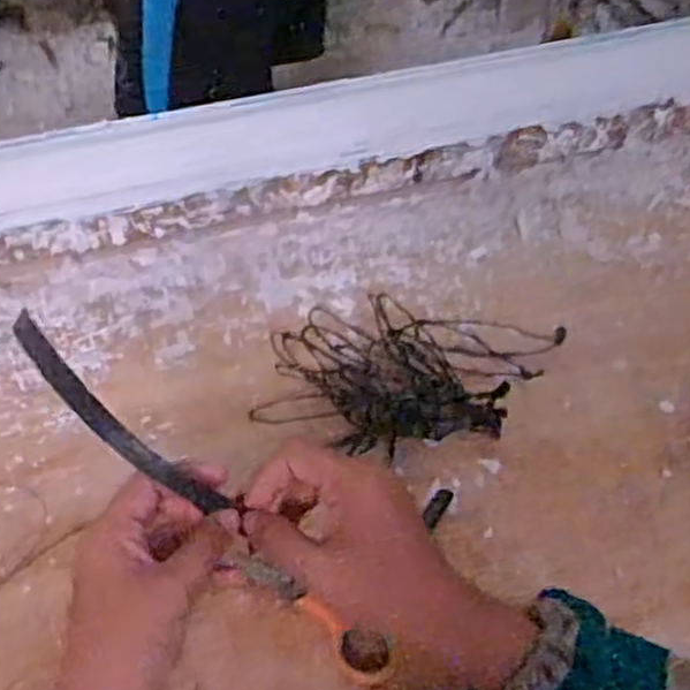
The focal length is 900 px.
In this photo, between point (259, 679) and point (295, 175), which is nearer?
point (259, 679)

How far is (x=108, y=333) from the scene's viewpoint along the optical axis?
0.620 m

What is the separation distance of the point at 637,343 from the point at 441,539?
0.221 metres

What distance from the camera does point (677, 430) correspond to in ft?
1.913

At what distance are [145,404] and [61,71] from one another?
1901 mm

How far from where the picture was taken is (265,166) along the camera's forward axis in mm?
676

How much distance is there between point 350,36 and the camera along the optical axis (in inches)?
104.73

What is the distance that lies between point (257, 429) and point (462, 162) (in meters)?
0.286

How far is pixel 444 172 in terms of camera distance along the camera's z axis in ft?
2.358

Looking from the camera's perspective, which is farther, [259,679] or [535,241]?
[535,241]

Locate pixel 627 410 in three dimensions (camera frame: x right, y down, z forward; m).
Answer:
(0.189, 0.044, 0.601)

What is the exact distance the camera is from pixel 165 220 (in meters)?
0.679

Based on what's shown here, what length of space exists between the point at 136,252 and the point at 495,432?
0.301 m

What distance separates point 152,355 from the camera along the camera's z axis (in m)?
0.608

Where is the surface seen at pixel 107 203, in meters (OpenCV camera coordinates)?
(-0.169, -0.101, 0.643)

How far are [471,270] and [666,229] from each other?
168 mm

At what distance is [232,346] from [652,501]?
0.290m

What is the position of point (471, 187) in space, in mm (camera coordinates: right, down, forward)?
(103, -128, 734)

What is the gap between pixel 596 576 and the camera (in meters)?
0.514

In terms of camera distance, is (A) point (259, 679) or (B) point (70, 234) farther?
(B) point (70, 234)

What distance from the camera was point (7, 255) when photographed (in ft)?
2.135
